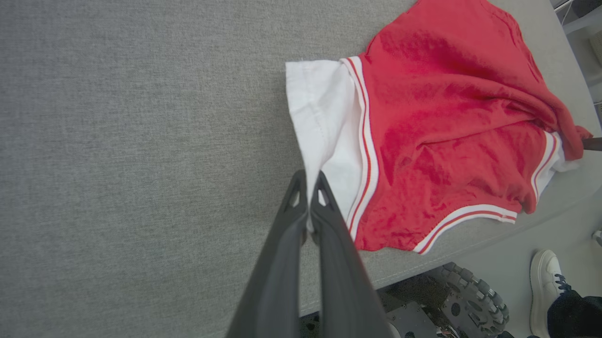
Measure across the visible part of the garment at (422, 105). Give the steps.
Real size ≈ 21.3 cm
Opposite edges: (385, 27), (475, 217)
Apparent size = √((475 − 385)² + (217 − 27)²) = 210 px
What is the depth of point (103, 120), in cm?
14.2
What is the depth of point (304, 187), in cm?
9.3
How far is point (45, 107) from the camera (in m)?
0.133
